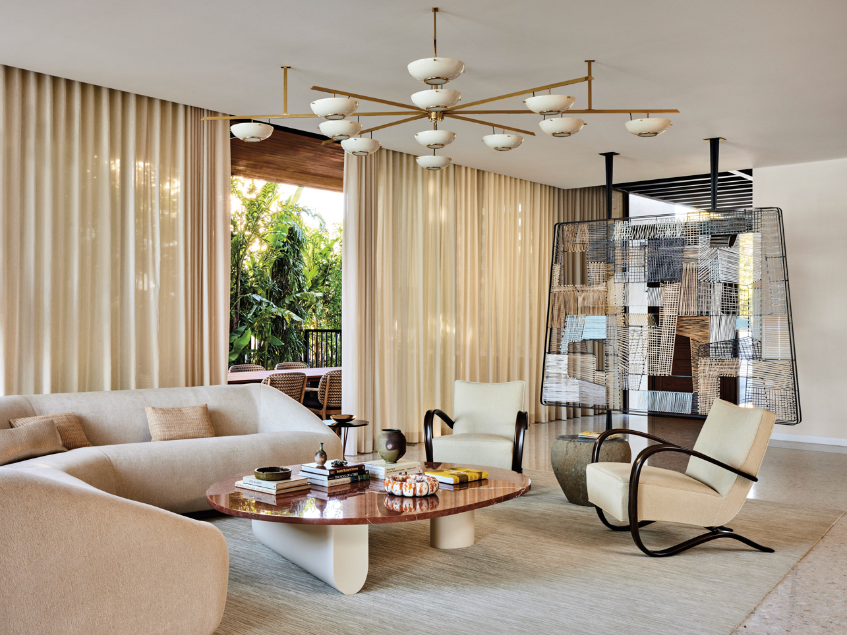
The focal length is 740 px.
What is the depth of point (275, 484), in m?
3.598
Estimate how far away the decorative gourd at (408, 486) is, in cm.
361.5
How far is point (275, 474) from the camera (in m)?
3.658
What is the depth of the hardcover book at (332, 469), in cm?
384.4
